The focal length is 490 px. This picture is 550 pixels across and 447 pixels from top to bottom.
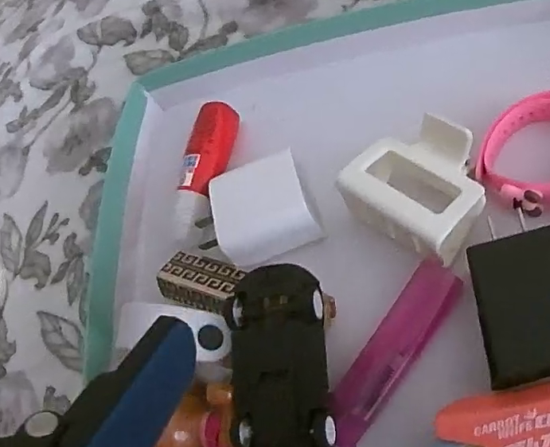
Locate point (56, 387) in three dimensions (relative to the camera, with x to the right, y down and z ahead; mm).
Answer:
(-130, 94, 251)

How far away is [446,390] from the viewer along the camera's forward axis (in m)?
0.17

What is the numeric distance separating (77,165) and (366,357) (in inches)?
9.30

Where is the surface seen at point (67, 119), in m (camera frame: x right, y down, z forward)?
(-0.162, -0.073, 0.344)

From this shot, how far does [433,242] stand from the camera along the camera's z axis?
0.541ft

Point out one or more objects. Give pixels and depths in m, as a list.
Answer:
- white charger (266,216): 0.201 m
- black charger (532,302): 0.144 m
- black toy car (278,360): 0.161 m
- red tube (212,146): 0.241 m
- cream clip (414,196): 0.186 m
- magenta clip (401,347): 0.174 m

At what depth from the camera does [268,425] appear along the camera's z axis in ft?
0.50

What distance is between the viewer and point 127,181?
0.26 m

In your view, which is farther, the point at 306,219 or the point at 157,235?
the point at 157,235

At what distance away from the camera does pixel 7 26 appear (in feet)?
1.64

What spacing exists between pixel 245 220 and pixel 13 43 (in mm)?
434

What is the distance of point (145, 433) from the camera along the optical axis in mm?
91

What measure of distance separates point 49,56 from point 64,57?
0.99 inches

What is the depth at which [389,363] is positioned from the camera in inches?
6.85

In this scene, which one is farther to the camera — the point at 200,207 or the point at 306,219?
the point at 200,207

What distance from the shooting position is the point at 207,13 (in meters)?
0.32

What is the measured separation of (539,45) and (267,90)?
0.15 m
